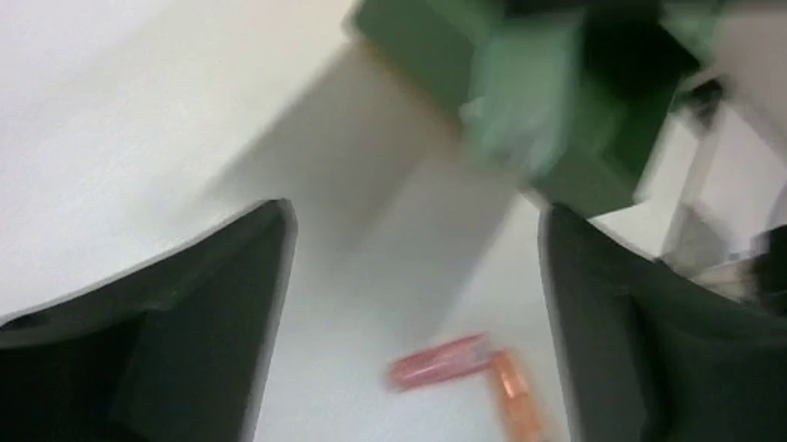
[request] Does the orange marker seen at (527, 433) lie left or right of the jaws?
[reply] right
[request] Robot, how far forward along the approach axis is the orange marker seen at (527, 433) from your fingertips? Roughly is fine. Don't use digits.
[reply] four centimetres
